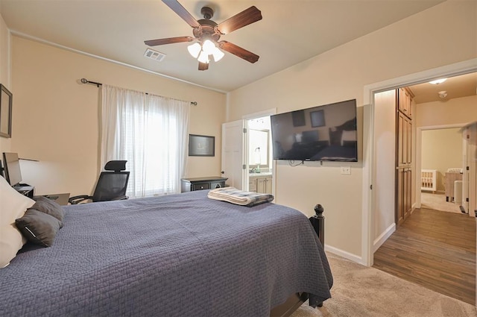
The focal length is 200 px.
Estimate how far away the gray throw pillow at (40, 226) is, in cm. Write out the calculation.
Endpoints: (15, 219), (54, 238)
Physical size ≈ 21.2 cm
Apparent size = √((54 - 15)² + (238 - 219)²) = 43 px
Distance = focal length · physical size / apparent size = 200 · 21.2 / 43 = 98.6 cm
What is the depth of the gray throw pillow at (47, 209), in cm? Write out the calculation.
Endpoints: (32, 198), (64, 218)
Physical size ≈ 23.9 cm
Apparent size = √((64 - 32)² + (218 - 198)²) = 38 px
Distance = focal length · physical size / apparent size = 200 · 23.9 / 38 = 125.8 cm
